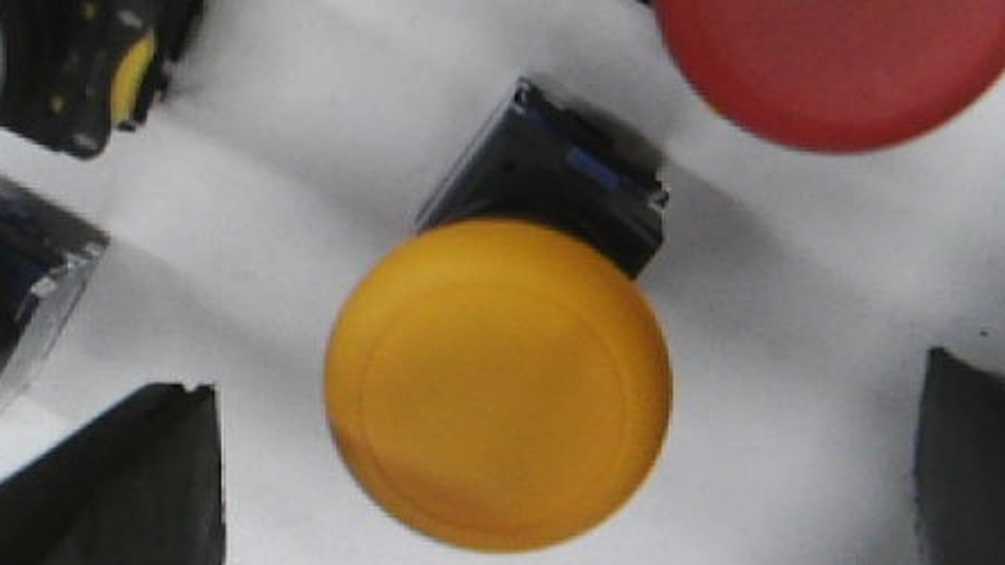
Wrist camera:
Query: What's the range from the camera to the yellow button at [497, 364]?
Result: 11.9 cm.
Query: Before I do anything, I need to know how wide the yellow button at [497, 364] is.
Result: 3.7 cm.
